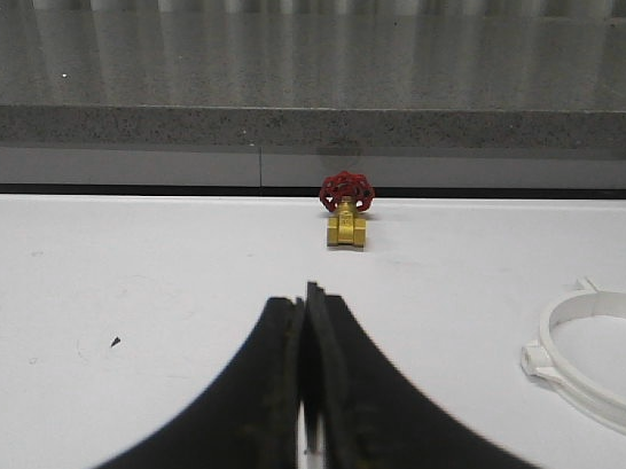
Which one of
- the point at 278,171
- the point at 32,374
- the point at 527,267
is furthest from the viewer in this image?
the point at 278,171

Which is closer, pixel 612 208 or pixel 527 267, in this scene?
pixel 527 267

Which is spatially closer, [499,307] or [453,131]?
[499,307]

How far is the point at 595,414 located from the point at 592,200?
307mm

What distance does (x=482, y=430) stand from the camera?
0.33 metres

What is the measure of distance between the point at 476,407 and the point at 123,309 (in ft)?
0.83

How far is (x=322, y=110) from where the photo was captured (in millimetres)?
537

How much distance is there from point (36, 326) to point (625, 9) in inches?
45.04

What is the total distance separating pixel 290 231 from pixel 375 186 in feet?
0.39

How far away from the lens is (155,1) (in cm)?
105.1

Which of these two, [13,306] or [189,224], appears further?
[189,224]

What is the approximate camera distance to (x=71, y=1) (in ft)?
3.48

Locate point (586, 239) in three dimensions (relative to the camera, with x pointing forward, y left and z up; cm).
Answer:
(51.6, -24.6, -0.4)

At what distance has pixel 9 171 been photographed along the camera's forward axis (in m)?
0.58

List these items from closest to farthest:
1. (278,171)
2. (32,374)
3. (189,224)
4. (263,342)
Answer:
(263,342), (32,374), (189,224), (278,171)

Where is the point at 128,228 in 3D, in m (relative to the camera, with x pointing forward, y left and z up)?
(0.525, 0.172, 0.005)

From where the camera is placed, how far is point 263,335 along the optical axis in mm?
105

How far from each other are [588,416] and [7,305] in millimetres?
401

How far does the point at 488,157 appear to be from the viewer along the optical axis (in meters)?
0.57

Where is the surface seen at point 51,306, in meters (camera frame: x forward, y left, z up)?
(0.422, 0.195, -0.054)

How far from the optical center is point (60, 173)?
1.907 ft

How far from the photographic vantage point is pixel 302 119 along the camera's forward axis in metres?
0.54

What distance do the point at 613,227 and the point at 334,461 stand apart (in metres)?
0.54
